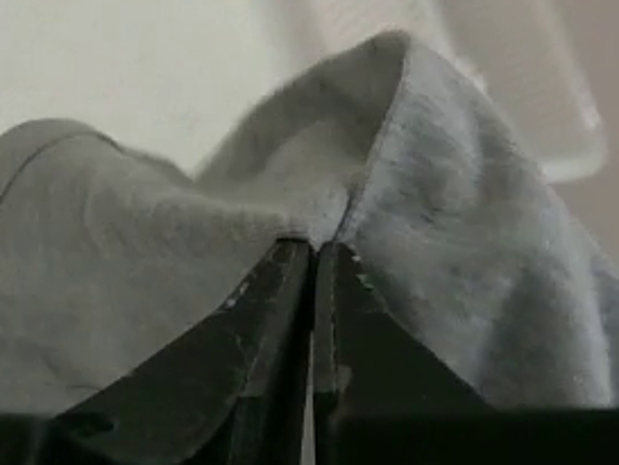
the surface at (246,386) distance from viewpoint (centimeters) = 8.6
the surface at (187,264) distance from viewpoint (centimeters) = 16.7
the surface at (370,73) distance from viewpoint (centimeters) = 18.4
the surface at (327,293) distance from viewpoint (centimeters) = 11.6
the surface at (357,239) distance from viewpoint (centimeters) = 15.6
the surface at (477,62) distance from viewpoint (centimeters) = 80.4
